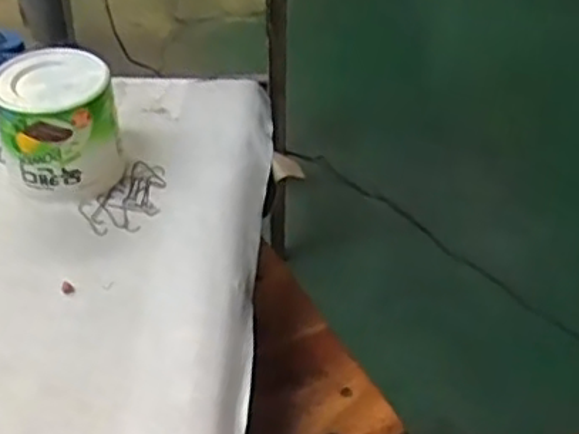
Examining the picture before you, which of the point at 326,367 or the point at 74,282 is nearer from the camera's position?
the point at 74,282

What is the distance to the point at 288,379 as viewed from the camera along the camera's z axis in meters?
0.729

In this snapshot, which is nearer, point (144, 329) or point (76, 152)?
point (144, 329)

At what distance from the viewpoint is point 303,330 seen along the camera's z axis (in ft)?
2.539

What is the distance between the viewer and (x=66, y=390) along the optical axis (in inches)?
20.55

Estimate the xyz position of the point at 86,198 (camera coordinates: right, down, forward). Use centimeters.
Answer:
(-16.8, -1.5, 66.6)

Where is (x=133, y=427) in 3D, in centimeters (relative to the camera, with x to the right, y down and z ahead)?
(-9.7, 13.0, 50.0)

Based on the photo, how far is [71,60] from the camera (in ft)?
2.170

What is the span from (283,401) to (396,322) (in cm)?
100.3

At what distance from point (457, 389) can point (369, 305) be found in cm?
24.6

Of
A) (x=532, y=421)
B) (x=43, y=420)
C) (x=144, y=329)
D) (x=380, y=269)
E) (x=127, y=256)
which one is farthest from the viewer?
(x=380, y=269)

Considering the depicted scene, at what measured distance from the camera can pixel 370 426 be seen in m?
0.703

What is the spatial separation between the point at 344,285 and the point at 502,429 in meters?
0.434

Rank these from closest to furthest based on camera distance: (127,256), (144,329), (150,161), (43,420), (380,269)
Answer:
1. (43,420)
2. (144,329)
3. (127,256)
4. (150,161)
5. (380,269)

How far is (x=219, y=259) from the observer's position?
0.609 metres

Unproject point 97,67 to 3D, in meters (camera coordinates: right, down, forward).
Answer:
(-0.156, -0.122, 0.657)

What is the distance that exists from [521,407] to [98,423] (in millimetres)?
1298

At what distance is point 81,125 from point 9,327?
167 mm

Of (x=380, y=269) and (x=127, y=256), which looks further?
(x=380, y=269)

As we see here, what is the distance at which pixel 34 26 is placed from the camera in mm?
2302

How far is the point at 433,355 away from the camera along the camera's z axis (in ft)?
5.462

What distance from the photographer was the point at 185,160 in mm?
706

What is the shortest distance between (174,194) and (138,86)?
0.591 ft
